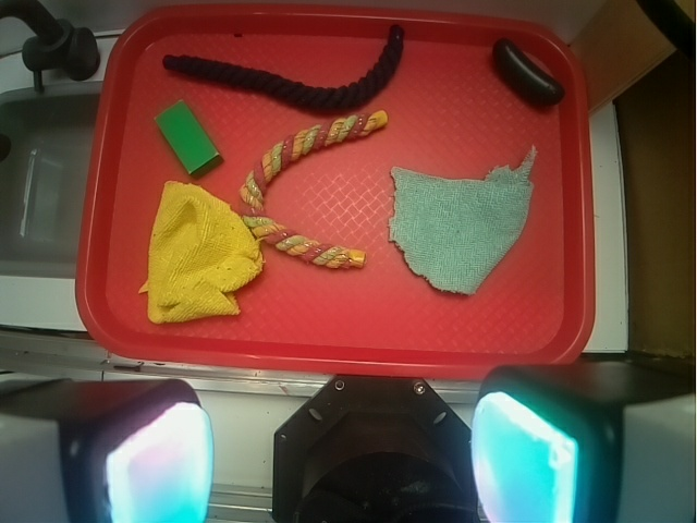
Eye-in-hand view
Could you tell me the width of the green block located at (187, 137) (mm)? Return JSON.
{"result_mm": 31}
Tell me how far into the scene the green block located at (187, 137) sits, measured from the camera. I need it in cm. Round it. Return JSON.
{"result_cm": 29}
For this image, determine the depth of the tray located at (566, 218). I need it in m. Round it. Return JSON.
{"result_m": 0.28}
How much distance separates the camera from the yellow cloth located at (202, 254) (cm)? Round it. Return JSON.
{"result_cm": 27}
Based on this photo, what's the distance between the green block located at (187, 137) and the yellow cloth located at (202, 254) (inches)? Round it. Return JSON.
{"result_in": 4}
